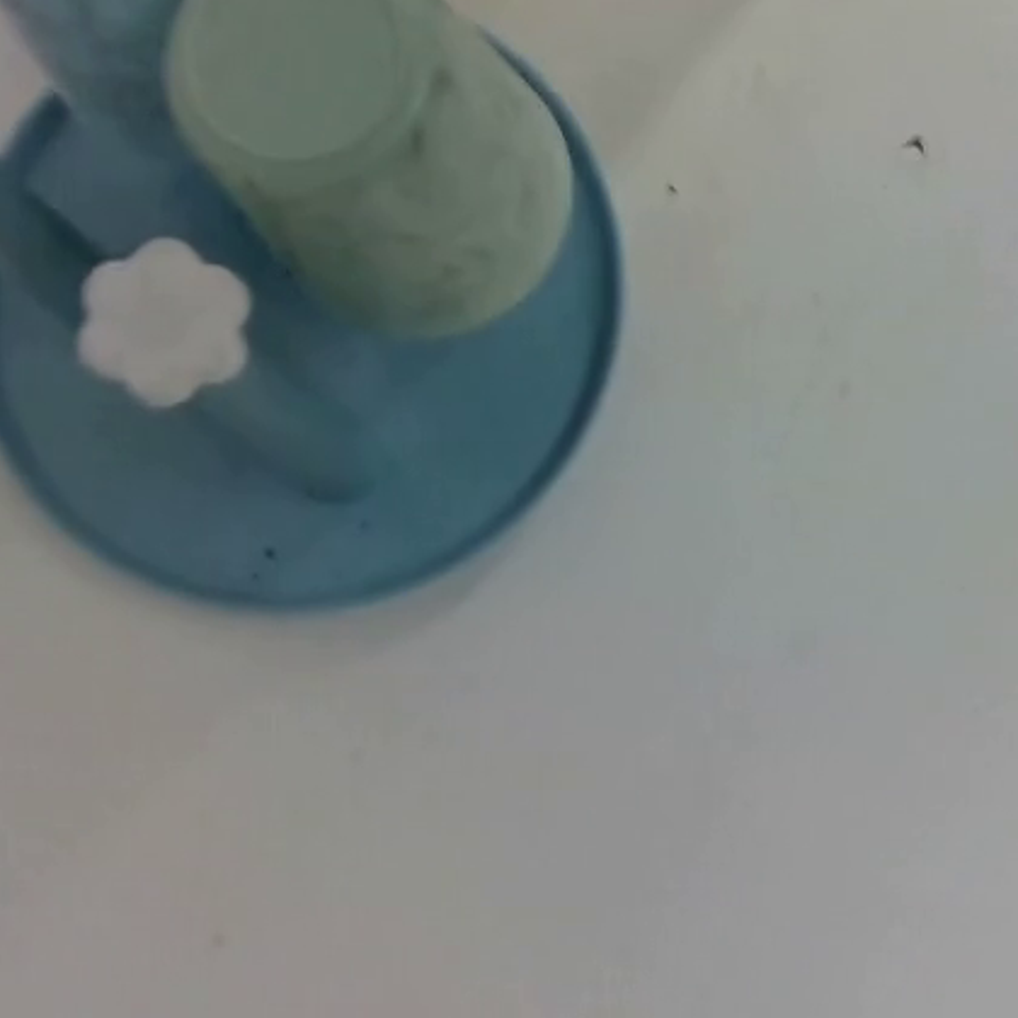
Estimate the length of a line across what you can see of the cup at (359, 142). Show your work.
True size ≈ 6.3 cm
Edges: (260, 231), (481, 35)
Apparent size = sqrt((481 - 260)^2 + (231 - 35)^2) = 295 px
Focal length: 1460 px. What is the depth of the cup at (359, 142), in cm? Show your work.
Depth = focal length * true size / apparent size = 1460 * 6.3 / 295 = 31.2 cm
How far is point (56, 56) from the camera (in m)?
0.340
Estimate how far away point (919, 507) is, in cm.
41.9
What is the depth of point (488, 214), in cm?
32.8
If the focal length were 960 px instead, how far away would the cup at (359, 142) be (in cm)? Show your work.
Depth = focal length * true size / apparent size = 960 * 6.3 / 295 = 20.5 cm
